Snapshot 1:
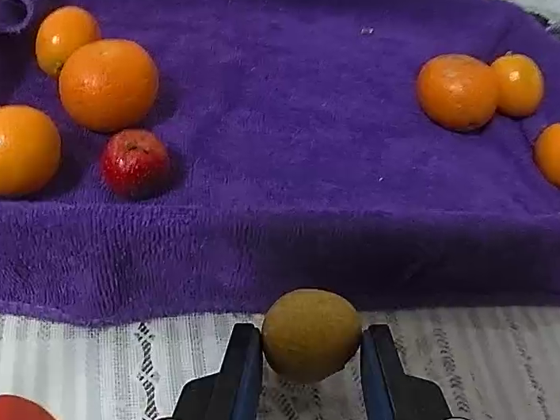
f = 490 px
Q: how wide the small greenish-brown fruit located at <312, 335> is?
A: That'd be about 1.0 in.
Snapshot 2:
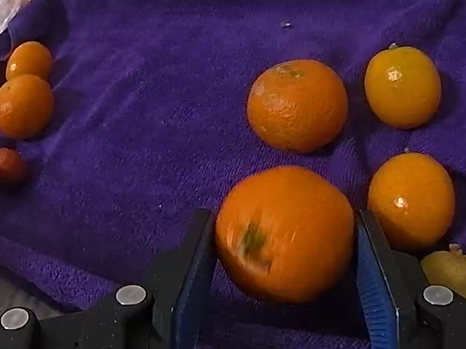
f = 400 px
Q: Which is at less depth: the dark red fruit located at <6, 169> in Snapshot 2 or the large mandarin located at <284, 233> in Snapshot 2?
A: It looks like the large mandarin is nearer.
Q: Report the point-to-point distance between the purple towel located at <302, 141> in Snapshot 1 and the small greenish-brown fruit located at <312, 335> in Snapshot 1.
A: That's roughly 4.1 in.
